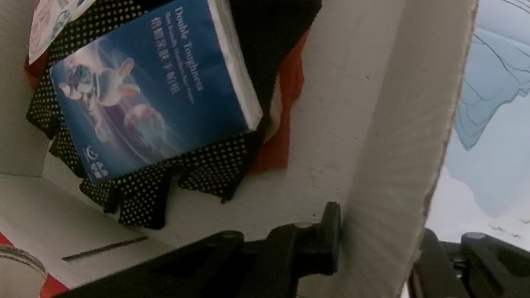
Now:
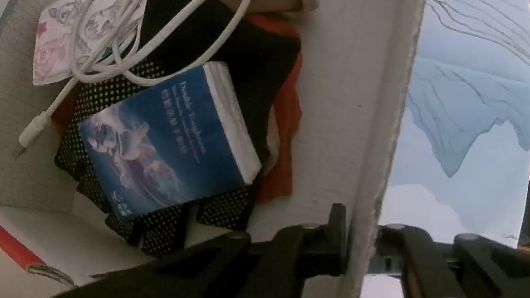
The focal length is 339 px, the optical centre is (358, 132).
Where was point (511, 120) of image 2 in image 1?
out of view
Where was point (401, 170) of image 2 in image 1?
hidden
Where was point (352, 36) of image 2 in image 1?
out of view
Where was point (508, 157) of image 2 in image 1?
out of view
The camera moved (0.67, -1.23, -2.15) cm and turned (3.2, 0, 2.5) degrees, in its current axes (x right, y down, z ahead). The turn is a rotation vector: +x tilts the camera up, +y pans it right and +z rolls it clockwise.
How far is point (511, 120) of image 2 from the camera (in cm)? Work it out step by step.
Match in image 1: out of view, so can't triangulate
Depth: about 22.4 cm
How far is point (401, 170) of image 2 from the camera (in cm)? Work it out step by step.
Match in image 1: hidden, so can't triangulate
Depth: about 20.9 cm
